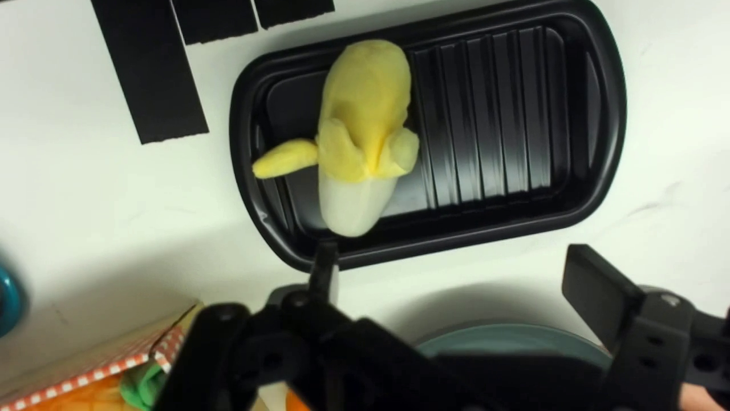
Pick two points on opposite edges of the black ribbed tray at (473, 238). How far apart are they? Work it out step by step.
Real size ≈ 15.1 cm
Edges: (408, 23), (453, 248)
Size in pixels = √((453 − 408)² + (248 − 23)²) = 229 px
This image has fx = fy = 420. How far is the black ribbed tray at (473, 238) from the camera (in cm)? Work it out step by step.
Distance = focal length × real size / size in pixels = 420 × 15.1 / 229 = 27.7 cm
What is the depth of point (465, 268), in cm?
33.5
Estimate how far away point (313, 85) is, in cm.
28.6
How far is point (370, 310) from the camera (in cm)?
34.6
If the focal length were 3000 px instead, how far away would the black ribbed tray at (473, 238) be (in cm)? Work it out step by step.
Distance = focal length × real size / size in pixels = 3000 × 15.1 / 229 = 197.8 cm
